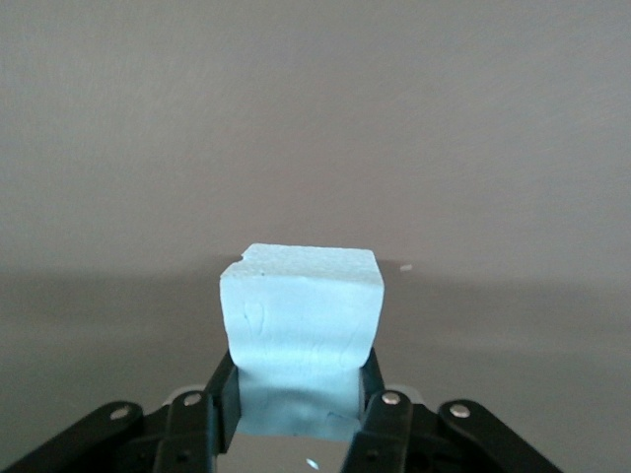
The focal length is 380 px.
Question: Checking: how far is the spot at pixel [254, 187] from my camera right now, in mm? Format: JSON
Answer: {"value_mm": 242}

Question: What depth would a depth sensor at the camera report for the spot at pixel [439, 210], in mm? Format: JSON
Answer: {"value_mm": 245}

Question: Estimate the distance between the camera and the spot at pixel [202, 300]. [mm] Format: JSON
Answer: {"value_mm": 252}

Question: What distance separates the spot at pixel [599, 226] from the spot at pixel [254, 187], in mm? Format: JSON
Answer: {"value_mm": 226}

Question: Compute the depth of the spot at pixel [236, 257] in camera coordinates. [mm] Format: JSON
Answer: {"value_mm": 248}

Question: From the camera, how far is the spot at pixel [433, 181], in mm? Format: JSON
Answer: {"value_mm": 242}

